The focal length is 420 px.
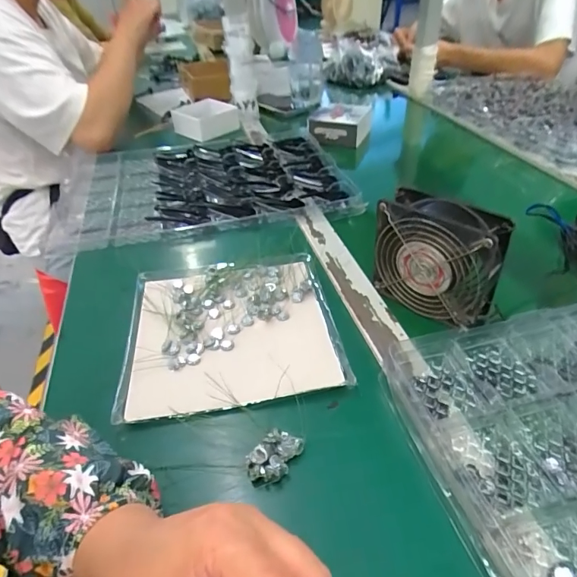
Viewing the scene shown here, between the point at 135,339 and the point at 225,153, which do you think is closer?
the point at 135,339

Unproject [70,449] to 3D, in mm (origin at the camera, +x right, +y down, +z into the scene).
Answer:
(-140, 104, 273)

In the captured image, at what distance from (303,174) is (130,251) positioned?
315 millimetres

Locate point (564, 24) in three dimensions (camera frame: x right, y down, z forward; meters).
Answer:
(0.857, -0.819, 1.315)

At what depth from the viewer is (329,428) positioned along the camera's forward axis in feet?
1.152

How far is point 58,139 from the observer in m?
0.801

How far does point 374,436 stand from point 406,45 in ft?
5.194

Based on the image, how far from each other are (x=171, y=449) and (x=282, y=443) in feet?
0.311

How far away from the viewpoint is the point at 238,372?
38.0cm

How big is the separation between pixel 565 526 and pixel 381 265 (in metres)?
0.275

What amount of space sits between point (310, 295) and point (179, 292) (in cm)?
14.7

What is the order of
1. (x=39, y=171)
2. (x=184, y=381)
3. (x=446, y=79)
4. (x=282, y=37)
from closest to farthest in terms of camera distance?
(x=184, y=381) < (x=39, y=171) < (x=446, y=79) < (x=282, y=37)

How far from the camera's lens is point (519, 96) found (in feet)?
3.331

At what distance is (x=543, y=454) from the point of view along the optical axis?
0.305 metres

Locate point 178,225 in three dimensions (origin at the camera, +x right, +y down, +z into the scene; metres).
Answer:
(-0.152, -0.086, 0.583)

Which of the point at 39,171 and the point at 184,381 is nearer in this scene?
the point at 184,381

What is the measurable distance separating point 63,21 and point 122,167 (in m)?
0.630

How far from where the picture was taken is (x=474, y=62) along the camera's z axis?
4.226 ft

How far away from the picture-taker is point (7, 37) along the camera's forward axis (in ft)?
2.617

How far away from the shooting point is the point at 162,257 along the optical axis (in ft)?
1.846

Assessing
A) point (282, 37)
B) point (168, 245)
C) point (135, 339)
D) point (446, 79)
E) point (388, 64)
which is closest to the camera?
point (135, 339)

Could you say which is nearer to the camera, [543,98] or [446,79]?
[543,98]

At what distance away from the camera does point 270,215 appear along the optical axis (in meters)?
0.603
